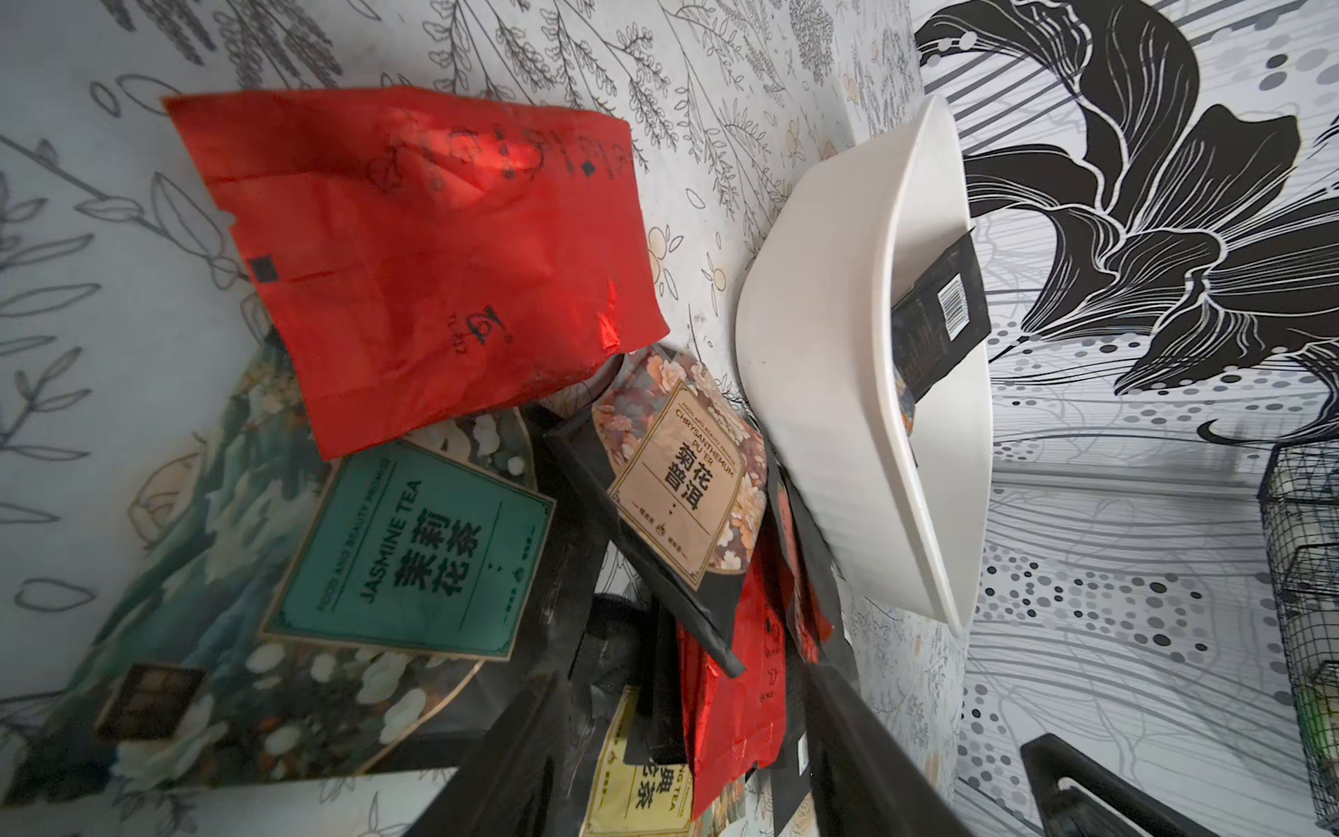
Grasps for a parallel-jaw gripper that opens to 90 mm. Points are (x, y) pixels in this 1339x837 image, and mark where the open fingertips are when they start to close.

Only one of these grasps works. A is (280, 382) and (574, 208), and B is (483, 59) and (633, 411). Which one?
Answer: B

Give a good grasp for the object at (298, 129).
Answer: [[434, 72], [555, 442]]

